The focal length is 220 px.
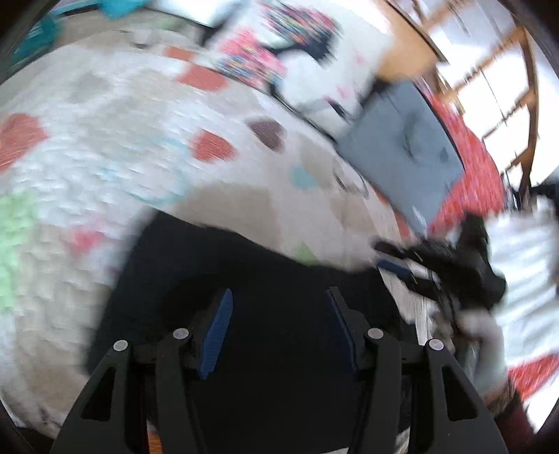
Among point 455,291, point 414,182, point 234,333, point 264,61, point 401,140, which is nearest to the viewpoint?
point 234,333

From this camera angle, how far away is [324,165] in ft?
1.260

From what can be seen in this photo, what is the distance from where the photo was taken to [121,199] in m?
0.146

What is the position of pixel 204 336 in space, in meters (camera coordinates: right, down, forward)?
(-0.029, 0.040, 0.075)

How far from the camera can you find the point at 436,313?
18.7cm

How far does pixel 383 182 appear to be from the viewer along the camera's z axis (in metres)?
0.470

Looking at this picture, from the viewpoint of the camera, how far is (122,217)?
0.140m

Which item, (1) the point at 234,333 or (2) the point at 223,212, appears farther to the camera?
(2) the point at 223,212

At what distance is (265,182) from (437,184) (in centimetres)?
53.0

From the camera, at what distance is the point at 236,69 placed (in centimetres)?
31.4

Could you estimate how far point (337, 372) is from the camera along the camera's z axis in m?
0.180

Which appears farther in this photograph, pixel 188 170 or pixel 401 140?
pixel 401 140

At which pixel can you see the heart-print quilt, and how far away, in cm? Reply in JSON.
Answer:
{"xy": [105, 147], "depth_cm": 14.9}

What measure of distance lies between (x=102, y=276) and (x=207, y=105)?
0.901 feet

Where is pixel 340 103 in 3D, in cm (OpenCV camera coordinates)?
(12.9, -27.9, 37.8)

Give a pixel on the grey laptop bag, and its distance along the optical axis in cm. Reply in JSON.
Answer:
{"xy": [402, 150], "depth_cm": 43.5}

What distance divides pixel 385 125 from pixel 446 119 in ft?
0.739

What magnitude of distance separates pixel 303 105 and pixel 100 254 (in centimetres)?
42.2

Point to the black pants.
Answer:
(266, 297)

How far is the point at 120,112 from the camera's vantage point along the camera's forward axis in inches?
6.69
